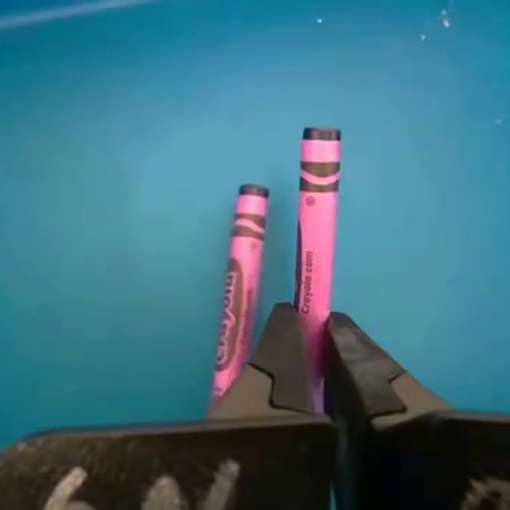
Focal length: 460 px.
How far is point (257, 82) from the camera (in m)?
0.15
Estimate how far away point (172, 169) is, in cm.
14.3
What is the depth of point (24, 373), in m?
0.13
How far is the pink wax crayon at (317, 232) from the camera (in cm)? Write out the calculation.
True size ≈ 5.3 cm
Edge pixels: (313, 370), (321, 129)
Size in pixels = sqrt((321 - 313)^2 + (370 - 129)^2) = 241 px
Depth = focal length * true size / size in pixels = 460 * 5.3 / 241 = 10.1 cm
